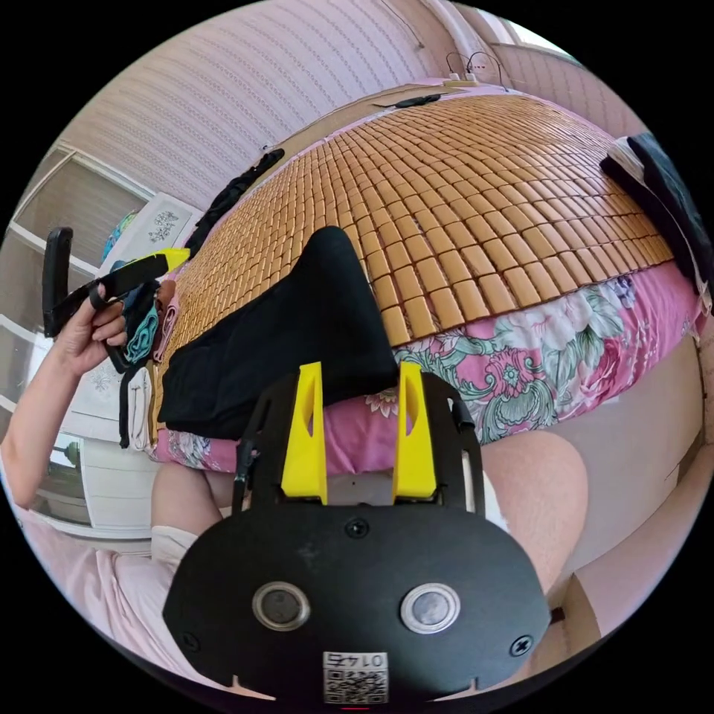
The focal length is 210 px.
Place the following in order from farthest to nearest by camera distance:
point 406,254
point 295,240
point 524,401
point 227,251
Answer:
point 227,251 → point 295,240 → point 406,254 → point 524,401

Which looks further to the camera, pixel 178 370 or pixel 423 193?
pixel 178 370

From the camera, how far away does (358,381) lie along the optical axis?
17.7 cm

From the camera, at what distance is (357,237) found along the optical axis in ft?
0.88

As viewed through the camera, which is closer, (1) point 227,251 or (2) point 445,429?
(2) point 445,429

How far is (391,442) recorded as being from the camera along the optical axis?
19.7 cm

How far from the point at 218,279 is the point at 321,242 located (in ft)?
1.58

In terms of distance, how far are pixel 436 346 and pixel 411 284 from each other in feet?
0.24

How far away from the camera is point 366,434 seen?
20.5 cm

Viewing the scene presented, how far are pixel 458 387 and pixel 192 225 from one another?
2267 millimetres

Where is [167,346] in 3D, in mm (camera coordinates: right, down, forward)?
(-767, -74, 652)

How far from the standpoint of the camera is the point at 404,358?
19.9 cm

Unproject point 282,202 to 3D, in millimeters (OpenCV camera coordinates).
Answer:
(-196, -442, 453)

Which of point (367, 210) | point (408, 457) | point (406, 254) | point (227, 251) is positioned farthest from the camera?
point (227, 251)

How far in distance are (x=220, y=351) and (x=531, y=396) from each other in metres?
0.44

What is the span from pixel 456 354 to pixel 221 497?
28.93 inches

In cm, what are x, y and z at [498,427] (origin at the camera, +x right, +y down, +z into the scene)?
(12.9, 5.6, 15.6)

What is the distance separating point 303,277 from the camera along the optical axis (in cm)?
23.2

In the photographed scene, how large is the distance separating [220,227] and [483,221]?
3.528 feet

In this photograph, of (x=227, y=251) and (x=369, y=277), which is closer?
(x=369, y=277)

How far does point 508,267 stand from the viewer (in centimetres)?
16.2

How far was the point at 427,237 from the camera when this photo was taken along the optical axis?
0.21 m

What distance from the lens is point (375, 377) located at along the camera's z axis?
169 millimetres
